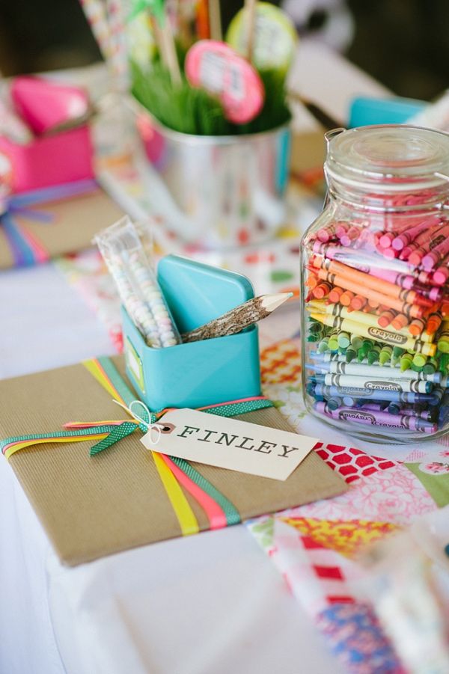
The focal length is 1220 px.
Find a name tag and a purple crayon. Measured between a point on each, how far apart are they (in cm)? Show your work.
Name tag: pixel (229, 443), depth ≈ 83.3 cm
Purple crayon: pixel (377, 417), depth ≈ 83.5 cm
Offset across the image ≈ 10.3 cm
Depth offset = 83.5 - 83.3 = 0.2 cm
Total distance = sqrt(offset across the image^2 + depth offset^2) = sqrt(10.3^2 + 0.2^2) = 10.3 cm
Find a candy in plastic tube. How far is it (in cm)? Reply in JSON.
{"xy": [137, 283], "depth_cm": 89.3}
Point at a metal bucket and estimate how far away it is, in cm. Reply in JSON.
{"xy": [220, 182], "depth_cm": 108.6}
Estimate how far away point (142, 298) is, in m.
0.89
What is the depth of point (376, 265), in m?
0.80
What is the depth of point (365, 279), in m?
0.80
